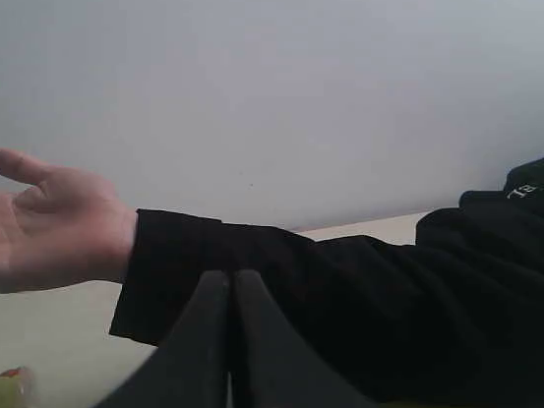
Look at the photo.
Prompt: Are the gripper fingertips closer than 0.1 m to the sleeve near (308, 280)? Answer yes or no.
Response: No.

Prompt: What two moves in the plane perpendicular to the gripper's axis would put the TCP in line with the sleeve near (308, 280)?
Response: 0.049 m to the right, then 0.090 m down.

